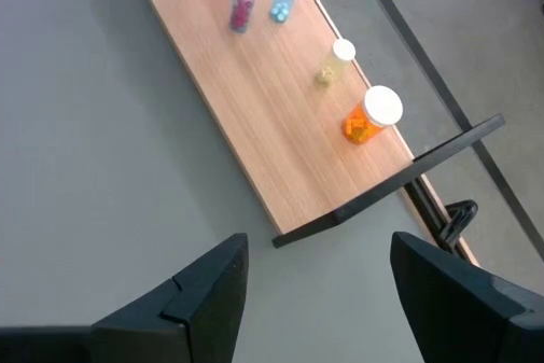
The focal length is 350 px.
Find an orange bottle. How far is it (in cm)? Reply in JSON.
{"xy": [375, 114], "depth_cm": 36.1}
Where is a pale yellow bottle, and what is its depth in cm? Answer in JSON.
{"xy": [342, 55], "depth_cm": 37.4}
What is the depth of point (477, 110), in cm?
166.4
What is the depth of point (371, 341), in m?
0.413
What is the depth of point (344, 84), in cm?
43.6
